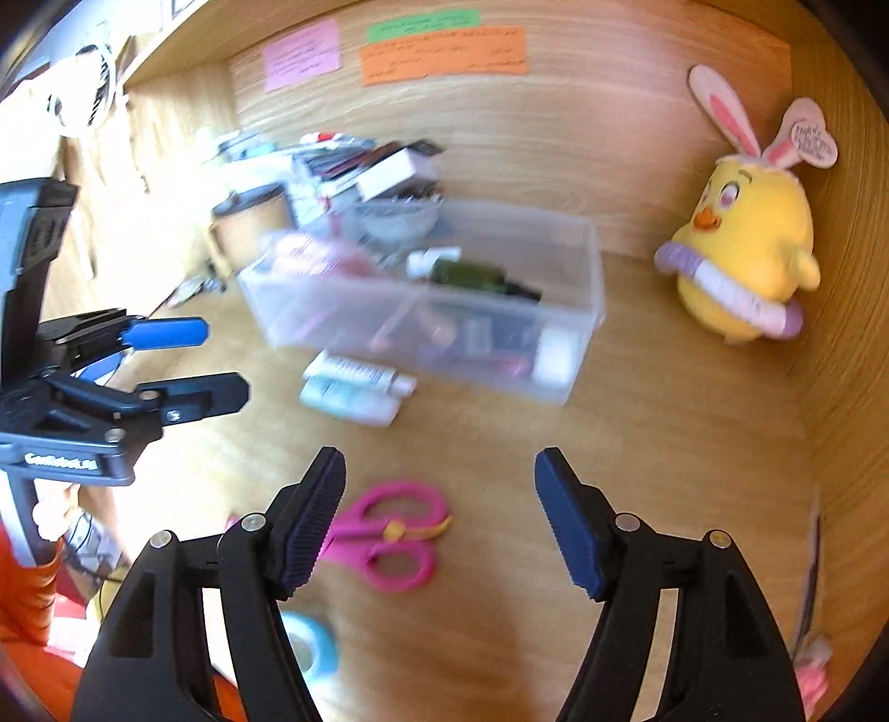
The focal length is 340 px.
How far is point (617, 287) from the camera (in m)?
0.31
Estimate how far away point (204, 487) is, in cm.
18.7
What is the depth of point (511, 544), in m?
0.16
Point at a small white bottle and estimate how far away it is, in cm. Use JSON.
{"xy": [340, 399], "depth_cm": 21.9}
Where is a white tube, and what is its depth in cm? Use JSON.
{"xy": [381, 379], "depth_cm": 22.8}
